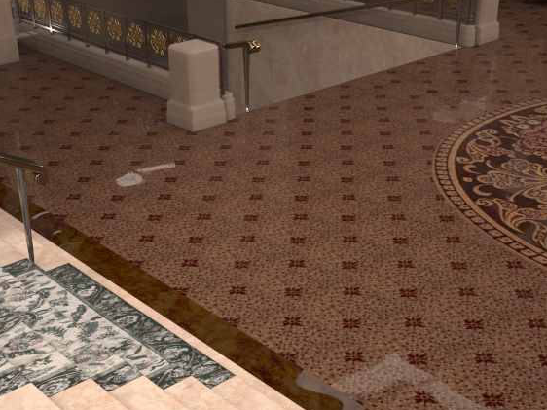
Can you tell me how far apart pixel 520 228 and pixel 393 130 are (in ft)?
7.66

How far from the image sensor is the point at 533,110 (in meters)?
9.34

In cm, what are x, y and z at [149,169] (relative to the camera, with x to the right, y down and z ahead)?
(-114, -32, 788)

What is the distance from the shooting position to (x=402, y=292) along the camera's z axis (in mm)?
5873

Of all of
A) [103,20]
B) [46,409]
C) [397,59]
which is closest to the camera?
[46,409]

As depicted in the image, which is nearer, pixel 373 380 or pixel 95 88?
pixel 373 380

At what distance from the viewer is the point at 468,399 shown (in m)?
4.80

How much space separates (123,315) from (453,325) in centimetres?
210

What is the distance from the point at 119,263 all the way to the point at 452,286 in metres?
2.39

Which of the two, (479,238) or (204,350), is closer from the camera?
(204,350)

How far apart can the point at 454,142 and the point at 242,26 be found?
6.90 metres

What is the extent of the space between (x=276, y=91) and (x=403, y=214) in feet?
26.4

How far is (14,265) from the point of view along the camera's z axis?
561 centimetres

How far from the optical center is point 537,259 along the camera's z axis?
20.7 ft

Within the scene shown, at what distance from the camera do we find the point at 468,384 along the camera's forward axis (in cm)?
493

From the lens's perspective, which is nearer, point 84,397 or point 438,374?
point 84,397

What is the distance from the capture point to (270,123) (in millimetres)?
9015

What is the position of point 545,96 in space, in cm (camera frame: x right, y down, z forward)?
(302, -119, 975)

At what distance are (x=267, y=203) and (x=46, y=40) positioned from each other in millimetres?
5604

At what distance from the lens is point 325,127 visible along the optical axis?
350 inches

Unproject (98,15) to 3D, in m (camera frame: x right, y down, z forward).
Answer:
(-4.40, -4.75, 21.79)

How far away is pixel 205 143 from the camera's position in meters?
8.48

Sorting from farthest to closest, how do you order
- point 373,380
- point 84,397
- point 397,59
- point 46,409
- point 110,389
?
point 397,59 → point 373,380 → point 110,389 → point 84,397 → point 46,409
